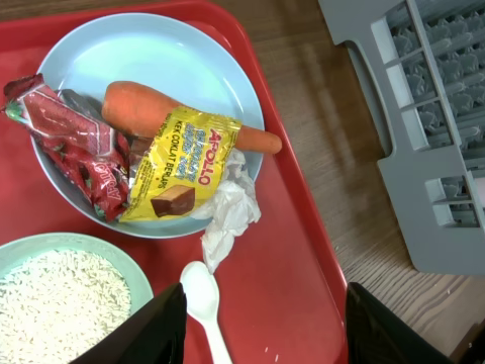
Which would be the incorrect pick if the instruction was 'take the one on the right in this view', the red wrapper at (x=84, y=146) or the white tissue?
the red wrapper

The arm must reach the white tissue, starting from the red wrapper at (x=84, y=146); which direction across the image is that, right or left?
right

